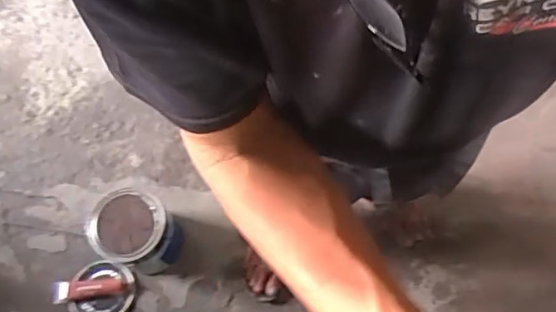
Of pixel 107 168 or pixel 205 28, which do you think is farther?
pixel 107 168

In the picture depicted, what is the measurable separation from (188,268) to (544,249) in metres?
0.891

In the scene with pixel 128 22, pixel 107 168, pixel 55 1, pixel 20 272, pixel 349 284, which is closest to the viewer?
pixel 128 22

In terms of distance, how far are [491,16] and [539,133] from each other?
1.486 metres

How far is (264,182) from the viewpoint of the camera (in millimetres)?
385

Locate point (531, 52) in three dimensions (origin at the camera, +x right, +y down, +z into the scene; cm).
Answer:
(15.3, -6.2, 32.7)

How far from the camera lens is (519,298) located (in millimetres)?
1293

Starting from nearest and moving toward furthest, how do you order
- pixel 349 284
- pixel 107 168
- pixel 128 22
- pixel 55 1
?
pixel 128 22, pixel 349 284, pixel 107 168, pixel 55 1

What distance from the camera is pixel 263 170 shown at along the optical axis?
38.7cm

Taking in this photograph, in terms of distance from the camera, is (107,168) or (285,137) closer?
(285,137)

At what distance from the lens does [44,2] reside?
4.993ft

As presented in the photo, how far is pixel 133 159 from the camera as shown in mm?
1387

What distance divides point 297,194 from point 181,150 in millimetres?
1075

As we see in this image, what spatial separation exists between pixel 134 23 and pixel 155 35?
0.012m

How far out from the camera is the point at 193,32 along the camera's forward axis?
28.6cm

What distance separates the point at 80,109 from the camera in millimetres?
1438

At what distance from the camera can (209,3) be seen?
27.0cm

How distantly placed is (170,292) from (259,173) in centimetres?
100.3

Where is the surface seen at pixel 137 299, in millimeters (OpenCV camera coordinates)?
(-331, 340, 1306)

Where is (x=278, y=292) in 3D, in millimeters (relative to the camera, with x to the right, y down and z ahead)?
(0, 318, 1277)

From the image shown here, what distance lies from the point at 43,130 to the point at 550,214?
1.329 metres

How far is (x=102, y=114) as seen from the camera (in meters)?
1.424
